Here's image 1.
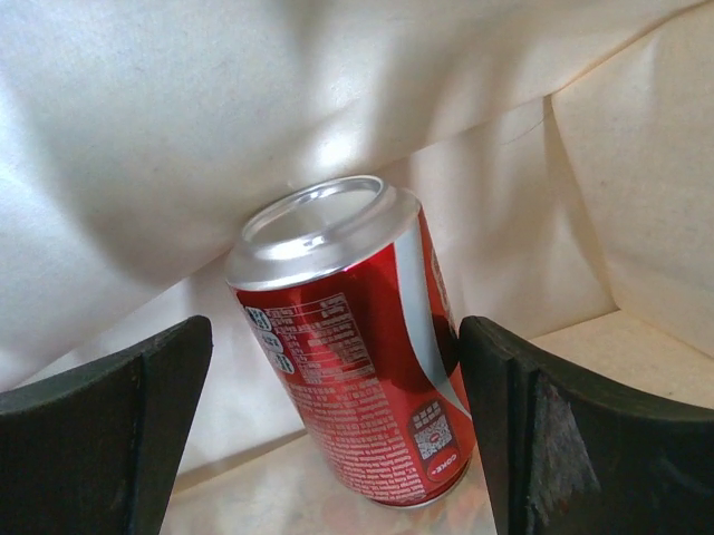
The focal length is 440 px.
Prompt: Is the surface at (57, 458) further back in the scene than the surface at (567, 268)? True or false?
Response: False.

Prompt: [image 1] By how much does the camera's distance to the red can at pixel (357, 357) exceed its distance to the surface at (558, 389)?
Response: Roughly 4.2 cm.

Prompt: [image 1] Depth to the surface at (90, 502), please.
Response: Roughly 7.9 cm.

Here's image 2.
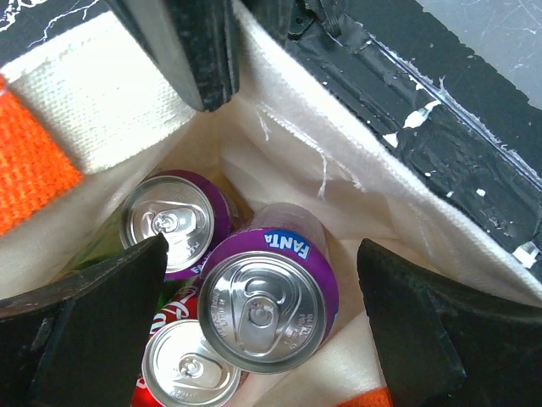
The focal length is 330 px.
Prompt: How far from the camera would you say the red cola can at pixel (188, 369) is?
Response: Roughly 18.2 cm.

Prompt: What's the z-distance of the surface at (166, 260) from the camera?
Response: Roughly 15.2 cm.

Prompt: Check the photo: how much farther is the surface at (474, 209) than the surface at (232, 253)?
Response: Roughly 16.2 cm.

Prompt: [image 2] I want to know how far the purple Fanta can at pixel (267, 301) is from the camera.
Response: Roughly 13.6 cm.

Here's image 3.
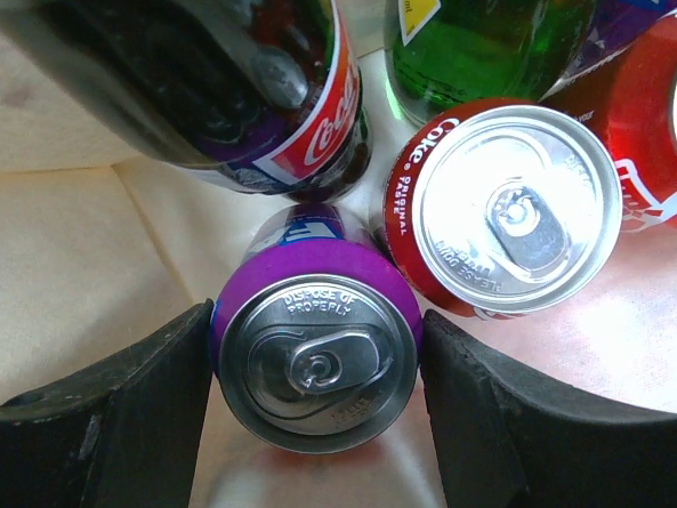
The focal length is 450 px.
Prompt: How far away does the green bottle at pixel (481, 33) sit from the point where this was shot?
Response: Roughly 12.2 cm.

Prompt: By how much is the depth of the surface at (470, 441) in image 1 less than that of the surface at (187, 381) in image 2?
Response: 2.8 cm.

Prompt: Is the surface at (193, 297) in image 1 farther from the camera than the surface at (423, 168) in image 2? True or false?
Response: False.

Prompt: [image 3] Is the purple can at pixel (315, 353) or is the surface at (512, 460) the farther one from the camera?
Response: The purple can at pixel (315, 353).

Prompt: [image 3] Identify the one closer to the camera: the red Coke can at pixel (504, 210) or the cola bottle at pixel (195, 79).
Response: The cola bottle.

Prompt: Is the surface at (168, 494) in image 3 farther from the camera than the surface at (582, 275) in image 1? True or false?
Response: False.

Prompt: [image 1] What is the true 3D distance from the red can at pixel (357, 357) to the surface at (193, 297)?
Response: Roughly 8.0 cm.

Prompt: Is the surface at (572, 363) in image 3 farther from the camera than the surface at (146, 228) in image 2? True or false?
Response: True.

